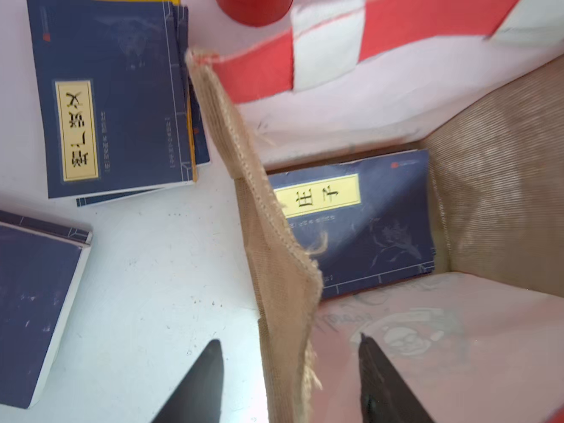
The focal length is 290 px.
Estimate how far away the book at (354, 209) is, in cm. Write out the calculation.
Physical size ≈ 13.8 cm
Edges: (347, 162), (368, 288)
Size in the image = sqrt((368 - 347)^2 + (288 - 162)^2) = 128 px
Distance from the camera = focal length * physical size / size in the image = 290 * 13.8 / 128 = 31.3 cm
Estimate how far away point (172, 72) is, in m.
0.300
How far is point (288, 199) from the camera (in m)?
0.306
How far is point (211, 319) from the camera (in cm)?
32.8
